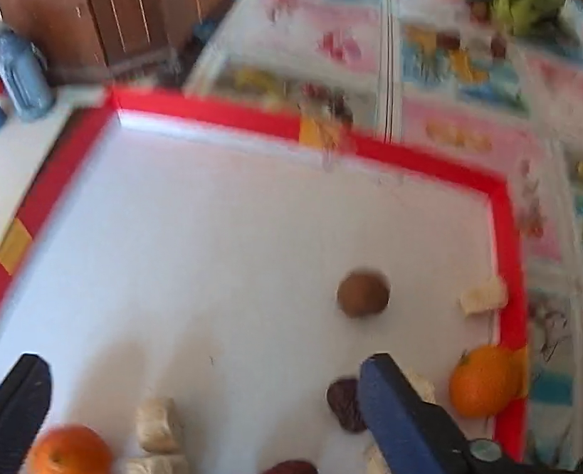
Is the spot at [547, 164] further away from the camera than the spot at [576, 323]?

yes

Is the spot at [1, 50] further away from the camera than the spot at [155, 374]?

yes

Is the spot at [25, 60] further away from the camera than the spot at [40, 197]?

yes

Quick one: depth of the spot at [24, 245]?

0.197 m

Estimate the true distance between the spot at [576, 323] and the spot at [1, 50].

1.602 m

How much is the distance from the spot at [40, 197] to the spot at [155, 374]?

0.113 m

